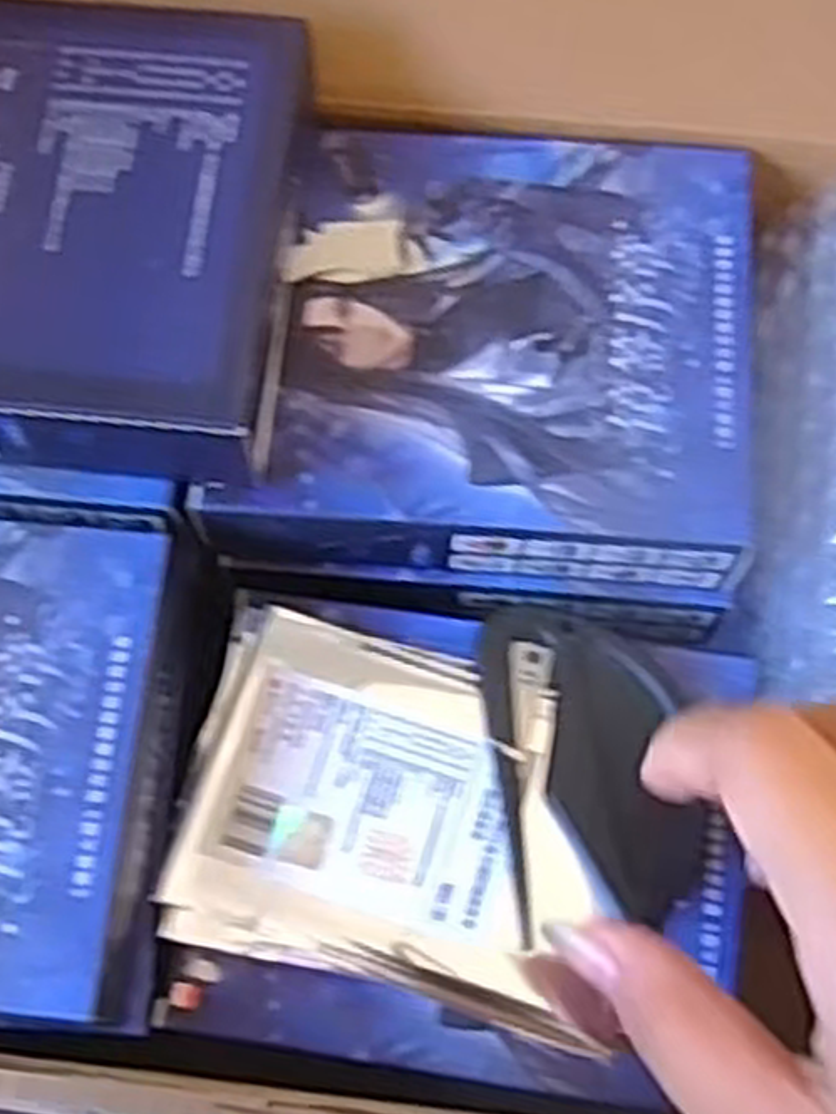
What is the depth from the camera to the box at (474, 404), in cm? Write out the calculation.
Edges: (197, 497), (755, 493)
Physical size parallel to the image plane ≈ 13.3 cm
Size in the image = √((755 - 197)² + (497 - 493)²) = 558 px
Focal length ≈ 1300 px
Distance = focal length · physical size / size in the image = 1300 · 13.3 / 558 = 31.0 cm
